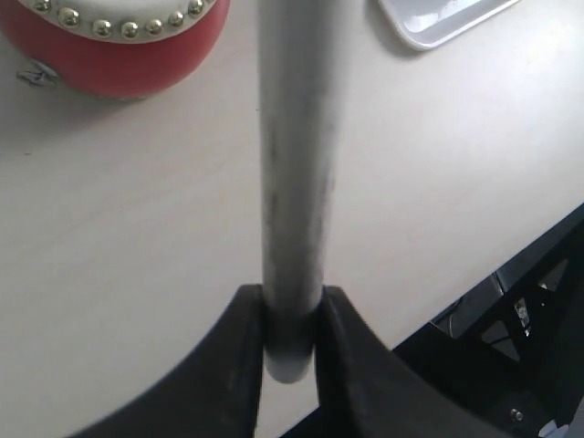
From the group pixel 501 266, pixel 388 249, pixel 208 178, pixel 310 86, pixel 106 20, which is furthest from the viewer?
pixel 501 266

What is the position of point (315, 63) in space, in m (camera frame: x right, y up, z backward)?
(0.003, 0.019, -0.062)

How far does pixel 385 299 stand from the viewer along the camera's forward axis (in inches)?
14.37

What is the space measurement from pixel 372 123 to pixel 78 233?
0.793ft

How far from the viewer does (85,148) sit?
303 mm

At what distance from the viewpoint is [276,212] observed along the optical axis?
0.271 ft

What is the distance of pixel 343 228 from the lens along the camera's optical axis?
1.183ft

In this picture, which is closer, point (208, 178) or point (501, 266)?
point (208, 178)

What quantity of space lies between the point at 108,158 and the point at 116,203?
3.2 cm

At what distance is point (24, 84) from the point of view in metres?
0.295

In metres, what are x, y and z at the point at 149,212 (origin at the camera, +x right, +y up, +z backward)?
(-0.098, -0.009, -0.312)

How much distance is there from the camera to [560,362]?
454 millimetres

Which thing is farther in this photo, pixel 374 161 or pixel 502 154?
pixel 502 154

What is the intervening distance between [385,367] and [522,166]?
1.355 ft

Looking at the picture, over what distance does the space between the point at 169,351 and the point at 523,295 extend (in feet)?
1.319

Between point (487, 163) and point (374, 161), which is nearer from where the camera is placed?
point (374, 161)

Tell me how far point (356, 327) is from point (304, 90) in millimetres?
52

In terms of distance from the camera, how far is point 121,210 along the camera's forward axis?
12.04 inches

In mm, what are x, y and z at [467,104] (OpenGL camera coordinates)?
(165, 88, -420)

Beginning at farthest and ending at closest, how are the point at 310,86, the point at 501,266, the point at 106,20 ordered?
the point at 501,266
the point at 106,20
the point at 310,86

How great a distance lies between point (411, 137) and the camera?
0.394 meters

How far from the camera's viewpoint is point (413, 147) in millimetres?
394

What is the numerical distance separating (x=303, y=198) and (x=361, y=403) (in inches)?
1.33
